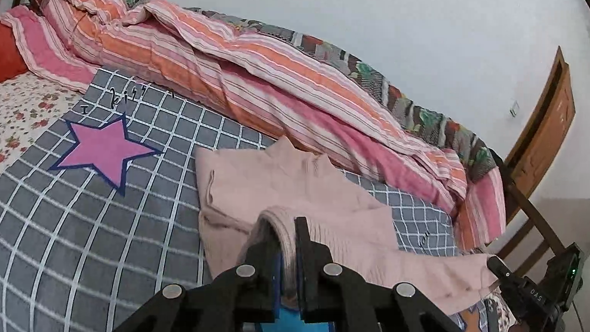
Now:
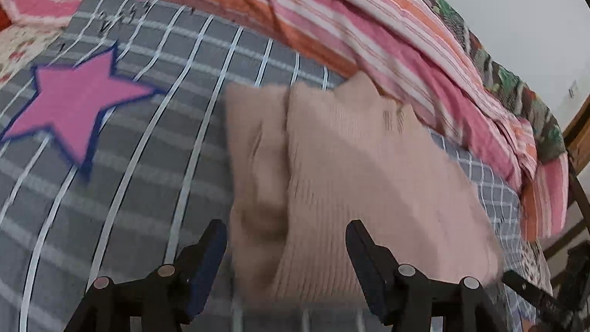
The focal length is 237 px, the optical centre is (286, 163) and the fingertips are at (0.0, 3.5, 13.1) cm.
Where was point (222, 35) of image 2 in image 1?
[193, 114]
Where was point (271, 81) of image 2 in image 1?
[223, 146]
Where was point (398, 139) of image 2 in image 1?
[314, 181]
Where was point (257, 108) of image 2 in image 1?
[213, 163]
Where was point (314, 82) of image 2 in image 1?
[251, 144]
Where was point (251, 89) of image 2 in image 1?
[210, 151]
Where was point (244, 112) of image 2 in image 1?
[206, 165]
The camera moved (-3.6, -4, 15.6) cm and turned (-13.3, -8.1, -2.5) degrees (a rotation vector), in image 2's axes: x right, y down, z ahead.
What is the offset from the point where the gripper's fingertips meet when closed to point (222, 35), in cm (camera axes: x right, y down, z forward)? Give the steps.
Same point in image 1: (193, 114)
Lens distortion: too large to triangulate
Depth by eye ≈ 24.9 cm
Right of the camera ≈ -7.7 cm
Down from the camera ≈ -15.5 cm
Offset = (right, down, depth) - fingertips = (-7.7, -15.5, 24.9) - (0.0, 3.5, 13.1) = (-7.7, -19.0, 11.8) cm
Between the fingers? no
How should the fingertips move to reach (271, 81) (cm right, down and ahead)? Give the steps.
Same point in image 1: (223, 146)
Lens distortion: too large to triangulate
Depth by eye ≈ 26.7 cm
Right of the camera ≈ -1.8 cm
Down from the camera ≈ -9.7 cm
Offset = (right, down, depth) - fingertips = (-1.8, -9.7, 26.7) - (0.0, 3.5, 13.1) = (-1.8, -13.2, 13.6) cm
Between the fingers? no
